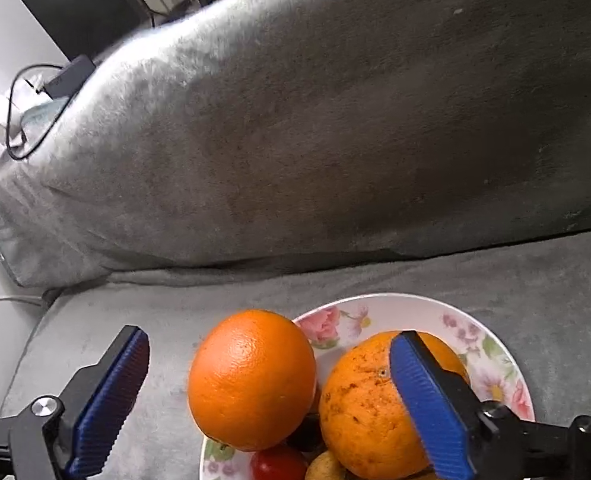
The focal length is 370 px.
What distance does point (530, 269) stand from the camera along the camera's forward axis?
19.6cm

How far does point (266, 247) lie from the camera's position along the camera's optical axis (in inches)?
10.39

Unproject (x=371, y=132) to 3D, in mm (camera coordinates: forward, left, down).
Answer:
(174, -38, -53)

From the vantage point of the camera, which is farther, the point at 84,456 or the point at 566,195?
the point at 566,195

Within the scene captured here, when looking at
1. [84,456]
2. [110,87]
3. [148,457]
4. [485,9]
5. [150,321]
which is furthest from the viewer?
[150,321]

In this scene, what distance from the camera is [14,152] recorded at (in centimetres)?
27.9

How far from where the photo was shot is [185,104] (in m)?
0.180

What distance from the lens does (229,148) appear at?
0.195 metres

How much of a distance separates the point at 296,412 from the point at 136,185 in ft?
0.594

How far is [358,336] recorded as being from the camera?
0.688 feet

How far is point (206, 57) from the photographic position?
163mm

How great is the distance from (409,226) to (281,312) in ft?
0.369

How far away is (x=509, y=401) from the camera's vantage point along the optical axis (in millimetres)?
137

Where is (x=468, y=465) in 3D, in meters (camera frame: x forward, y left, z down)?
(0.060, -0.037, 0.047)

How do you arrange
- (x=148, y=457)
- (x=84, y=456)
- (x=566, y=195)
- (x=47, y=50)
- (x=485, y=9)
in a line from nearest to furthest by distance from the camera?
(x=84, y=456)
(x=485, y=9)
(x=566, y=195)
(x=148, y=457)
(x=47, y=50)

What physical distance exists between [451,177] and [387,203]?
4.2 centimetres

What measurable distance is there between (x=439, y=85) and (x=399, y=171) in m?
0.054

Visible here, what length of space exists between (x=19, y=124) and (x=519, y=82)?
413 mm

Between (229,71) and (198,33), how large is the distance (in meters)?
0.030

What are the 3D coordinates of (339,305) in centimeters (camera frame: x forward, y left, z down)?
(21.5, -2.6, 3.9)

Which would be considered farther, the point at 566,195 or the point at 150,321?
the point at 150,321

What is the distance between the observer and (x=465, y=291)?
0.212 meters

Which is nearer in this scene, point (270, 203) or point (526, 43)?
point (526, 43)
